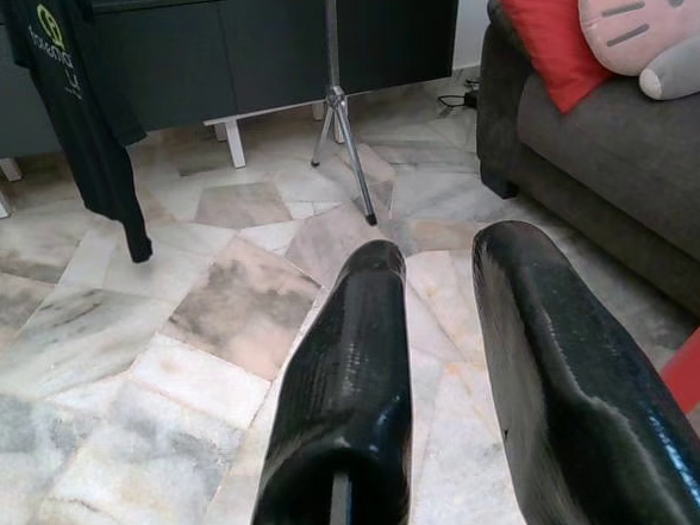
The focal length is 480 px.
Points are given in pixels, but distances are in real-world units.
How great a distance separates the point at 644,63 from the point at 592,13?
0.472 feet

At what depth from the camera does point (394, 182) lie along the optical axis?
1497 mm

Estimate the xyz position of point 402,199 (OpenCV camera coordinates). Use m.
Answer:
(0.156, -0.187, 1.417)

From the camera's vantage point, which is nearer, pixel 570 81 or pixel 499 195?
pixel 570 81

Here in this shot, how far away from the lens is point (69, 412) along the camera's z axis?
0.92m

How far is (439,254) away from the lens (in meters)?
1.22

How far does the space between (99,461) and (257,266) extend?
0.54 meters

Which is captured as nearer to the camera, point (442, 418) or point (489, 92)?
point (442, 418)

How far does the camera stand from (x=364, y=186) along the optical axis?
1.30m

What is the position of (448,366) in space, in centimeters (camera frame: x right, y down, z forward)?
(19.7, 20.8, 96.4)

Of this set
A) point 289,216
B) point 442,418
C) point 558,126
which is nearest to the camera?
point 442,418

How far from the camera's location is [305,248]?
1.26m

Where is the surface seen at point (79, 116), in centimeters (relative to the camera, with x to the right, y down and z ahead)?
(-55.1, -29.8, 98.2)

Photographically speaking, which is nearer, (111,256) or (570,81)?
(570,81)

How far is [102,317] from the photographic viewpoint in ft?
3.61

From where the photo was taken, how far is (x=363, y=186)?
4.269 feet

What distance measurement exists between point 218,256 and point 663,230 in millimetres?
1015

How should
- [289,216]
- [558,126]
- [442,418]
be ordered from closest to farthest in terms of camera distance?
1. [442,418]
2. [558,126]
3. [289,216]

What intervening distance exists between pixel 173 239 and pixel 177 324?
1.074ft

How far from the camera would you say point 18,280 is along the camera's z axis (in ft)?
3.97

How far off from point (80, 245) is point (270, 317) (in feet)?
2.03

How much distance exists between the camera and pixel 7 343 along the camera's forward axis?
3.448 ft

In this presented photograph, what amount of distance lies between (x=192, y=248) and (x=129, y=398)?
18.13 inches
